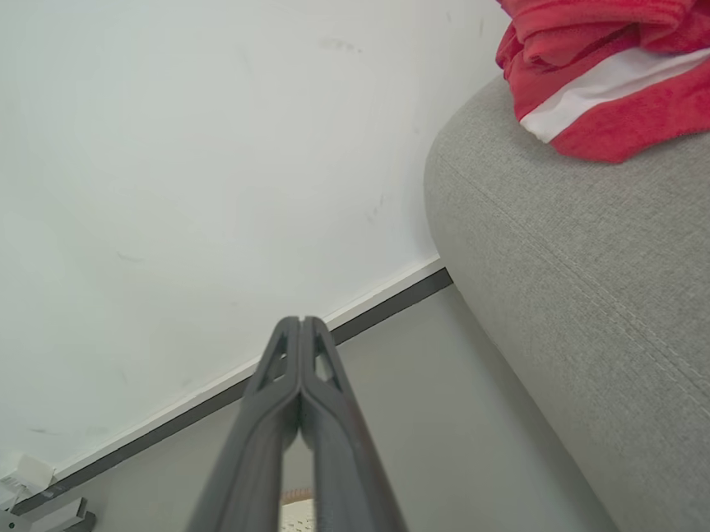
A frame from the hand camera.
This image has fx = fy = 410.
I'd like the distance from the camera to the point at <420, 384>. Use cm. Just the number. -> 62.8
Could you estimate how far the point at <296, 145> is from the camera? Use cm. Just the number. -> 56.2
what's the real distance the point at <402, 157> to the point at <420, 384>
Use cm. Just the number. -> 34.4
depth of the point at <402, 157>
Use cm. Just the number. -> 60.3
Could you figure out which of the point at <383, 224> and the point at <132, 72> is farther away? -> point at <383, 224>
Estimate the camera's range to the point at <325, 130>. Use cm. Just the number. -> 55.9
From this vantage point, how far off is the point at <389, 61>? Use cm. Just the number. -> 53.2
